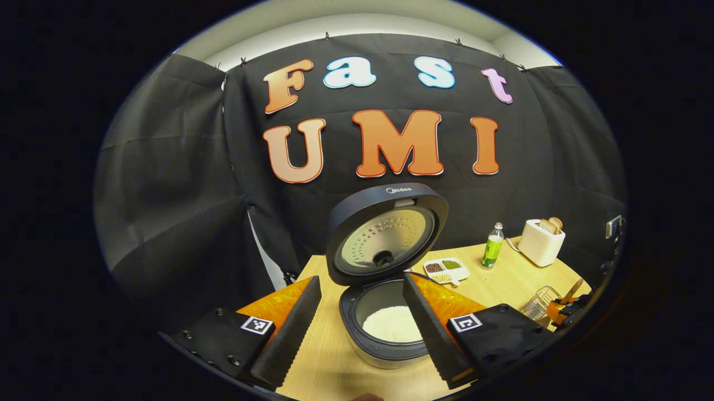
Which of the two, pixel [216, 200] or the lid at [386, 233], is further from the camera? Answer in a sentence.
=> Pixel [216, 200] lies farther out.
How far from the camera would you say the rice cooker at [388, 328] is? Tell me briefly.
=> Somewhere near 29.9cm.
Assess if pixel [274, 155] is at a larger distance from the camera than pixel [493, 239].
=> Yes
